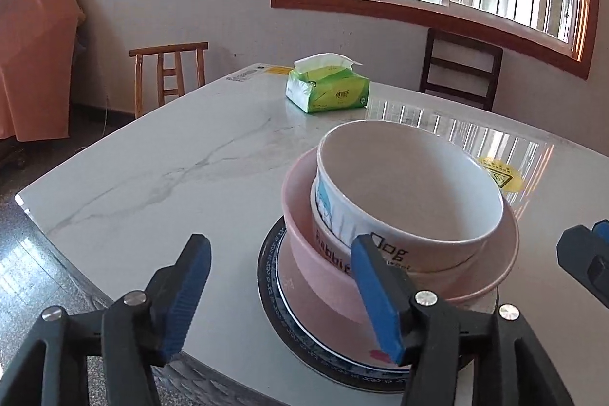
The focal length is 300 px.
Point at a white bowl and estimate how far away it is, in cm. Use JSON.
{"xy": [394, 182], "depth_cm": 19.4}
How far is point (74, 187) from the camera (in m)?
0.322
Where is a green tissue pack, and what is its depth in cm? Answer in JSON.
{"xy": [323, 81], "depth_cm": 51.5}
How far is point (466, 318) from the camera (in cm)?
6.5
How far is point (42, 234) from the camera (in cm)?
25.3
